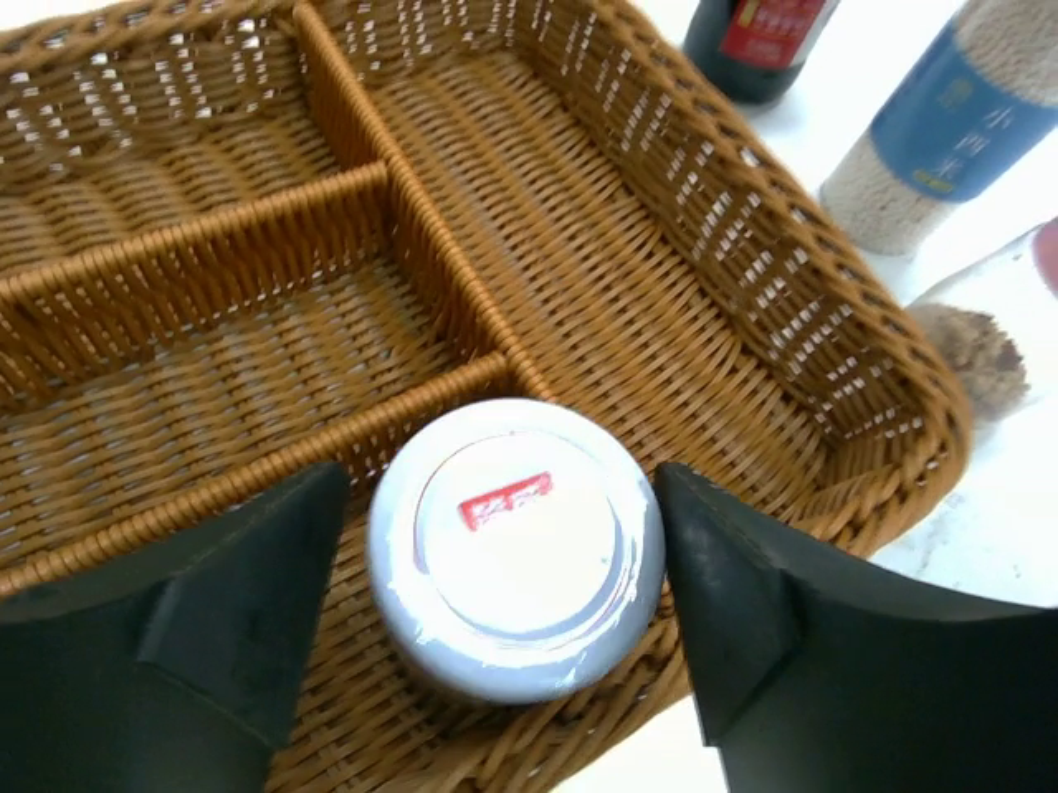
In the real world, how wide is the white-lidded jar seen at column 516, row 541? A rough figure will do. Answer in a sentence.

The span of the white-lidded jar seen at column 516, row 541 from edge to edge is 59 millimetres.

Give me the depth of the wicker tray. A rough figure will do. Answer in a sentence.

The estimated depth of the wicker tray from the camera is 223 millimetres.

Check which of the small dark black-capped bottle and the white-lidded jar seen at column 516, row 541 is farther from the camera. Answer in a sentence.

In terms of distance to the camera, between the small dark black-capped bottle and the white-lidded jar seen at column 516, row 541 the larger belongs to the small dark black-capped bottle.

